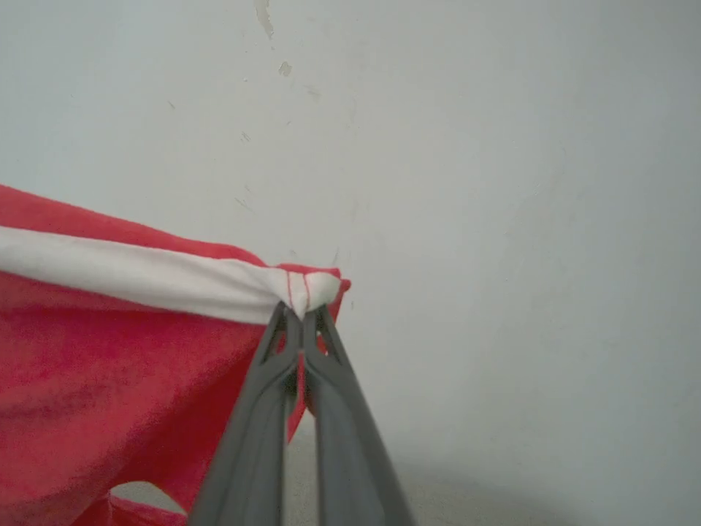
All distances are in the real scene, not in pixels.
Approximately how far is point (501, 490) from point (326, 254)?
0.434 metres

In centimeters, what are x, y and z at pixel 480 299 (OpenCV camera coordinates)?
(16.8, 4.8, 49.1)

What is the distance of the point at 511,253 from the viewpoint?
0.473 metres

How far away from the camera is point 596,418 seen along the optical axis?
1.608ft

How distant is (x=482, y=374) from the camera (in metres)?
0.510

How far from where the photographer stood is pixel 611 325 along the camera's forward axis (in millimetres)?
466

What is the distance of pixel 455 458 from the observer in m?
0.539

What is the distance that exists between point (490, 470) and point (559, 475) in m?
0.090

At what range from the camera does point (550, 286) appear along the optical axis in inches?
18.56

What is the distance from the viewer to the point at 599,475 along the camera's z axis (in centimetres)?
50.2

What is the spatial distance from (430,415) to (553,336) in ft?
0.650

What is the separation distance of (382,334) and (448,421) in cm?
16.2

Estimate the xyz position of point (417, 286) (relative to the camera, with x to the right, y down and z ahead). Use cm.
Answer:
(9.0, 3.2, 50.5)

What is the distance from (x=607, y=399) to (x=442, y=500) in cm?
27.3

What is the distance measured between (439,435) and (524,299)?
235mm

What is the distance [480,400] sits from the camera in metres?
0.518

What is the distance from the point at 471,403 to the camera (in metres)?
0.521

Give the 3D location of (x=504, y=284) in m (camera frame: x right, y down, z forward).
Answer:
(0.194, 0.028, 0.482)
